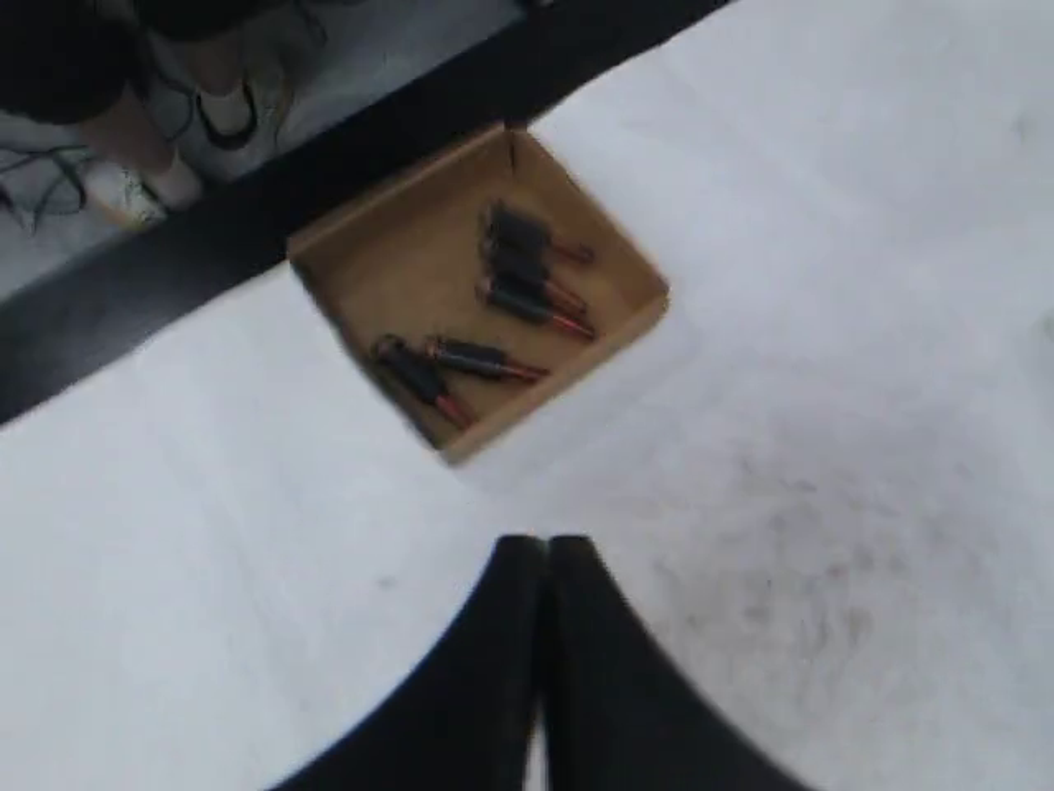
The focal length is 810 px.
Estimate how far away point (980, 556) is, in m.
0.42
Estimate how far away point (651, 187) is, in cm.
50.7
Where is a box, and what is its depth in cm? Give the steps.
Pixel: (397, 272)
Opposite edges: (358, 363), (590, 200)
Span in pixels = sqrt((590 - 358)**2 + (363 - 200)**2) = 284 px
Physical span ~ 16.6 cm
Distance from the camera = focal length * physical span / span in pixels = 810 * 16.6 / 284 = 47.3 cm
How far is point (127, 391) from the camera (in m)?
0.47
